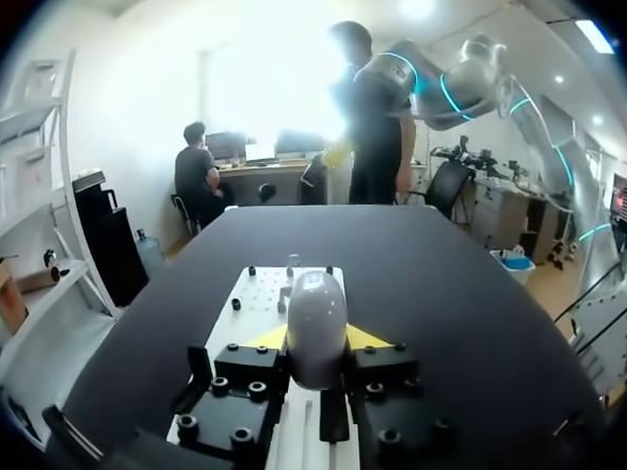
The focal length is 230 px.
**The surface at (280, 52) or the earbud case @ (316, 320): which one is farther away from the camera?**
The surface at (280, 52)

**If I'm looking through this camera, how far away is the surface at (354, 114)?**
~28.7 cm

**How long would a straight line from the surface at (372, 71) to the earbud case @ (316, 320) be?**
~36.6 cm

